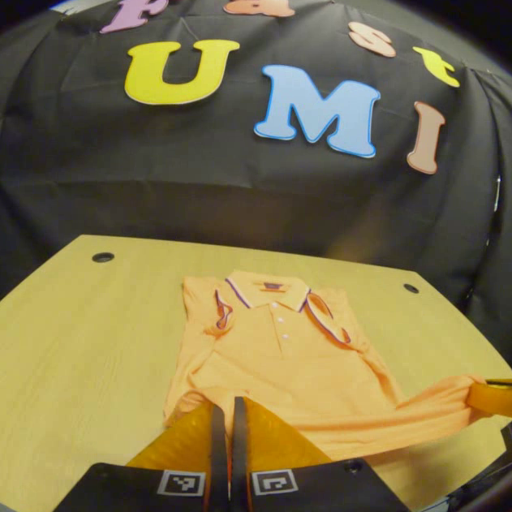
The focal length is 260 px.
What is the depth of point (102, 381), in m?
0.30
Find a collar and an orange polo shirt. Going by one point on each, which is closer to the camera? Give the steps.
Collar: at (243, 281), depth: about 57.4 cm
Orange polo shirt: at (276, 348), depth: about 39.5 cm
Compare the depths: 39.5 < 57.4
Closer: orange polo shirt
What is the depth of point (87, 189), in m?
0.72
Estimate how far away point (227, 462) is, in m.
0.08
